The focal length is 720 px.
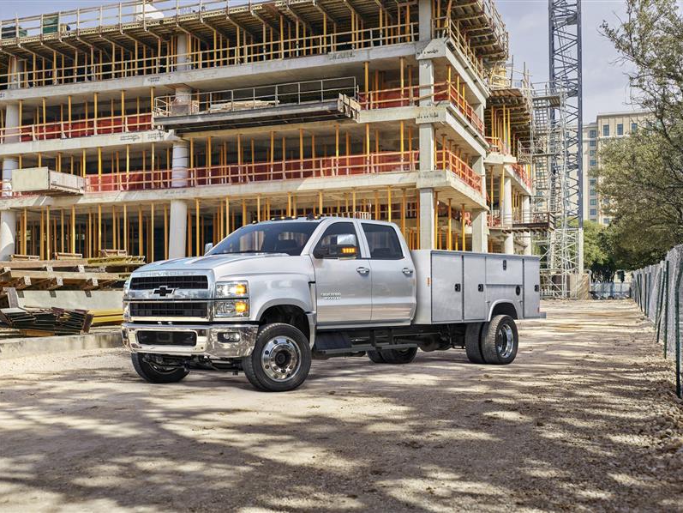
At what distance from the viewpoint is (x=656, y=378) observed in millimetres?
10768

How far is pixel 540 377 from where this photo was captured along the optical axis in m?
10.9

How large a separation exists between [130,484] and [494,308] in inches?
339

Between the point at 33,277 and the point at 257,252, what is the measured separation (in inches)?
559

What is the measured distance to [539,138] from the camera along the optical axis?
190 ft

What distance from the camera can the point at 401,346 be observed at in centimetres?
1110

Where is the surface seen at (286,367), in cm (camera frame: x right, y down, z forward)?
(-71, 144, 933)

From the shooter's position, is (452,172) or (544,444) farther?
(452,172)

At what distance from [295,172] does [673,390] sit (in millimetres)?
27509

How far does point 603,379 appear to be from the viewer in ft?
34.9

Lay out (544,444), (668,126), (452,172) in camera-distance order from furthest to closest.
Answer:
(452,172) > (668,126) > (544,444)

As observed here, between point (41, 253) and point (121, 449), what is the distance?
127 ft

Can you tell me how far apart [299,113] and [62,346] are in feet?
67.3

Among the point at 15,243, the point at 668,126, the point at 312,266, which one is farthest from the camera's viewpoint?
the point at 15,243

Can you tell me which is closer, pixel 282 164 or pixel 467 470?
pixel 467 470

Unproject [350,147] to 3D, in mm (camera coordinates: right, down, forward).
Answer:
(522, -6008, 39875)

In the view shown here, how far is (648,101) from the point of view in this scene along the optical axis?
55.3 ft

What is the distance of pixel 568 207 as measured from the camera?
69.4 metres

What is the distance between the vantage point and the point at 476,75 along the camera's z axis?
3819 cm

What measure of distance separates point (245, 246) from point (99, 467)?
16.5ft

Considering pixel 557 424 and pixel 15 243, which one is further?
pixel 15 243

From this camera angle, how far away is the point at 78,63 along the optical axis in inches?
1728

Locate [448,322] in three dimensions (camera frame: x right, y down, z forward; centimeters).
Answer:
(171, 105, 1150)
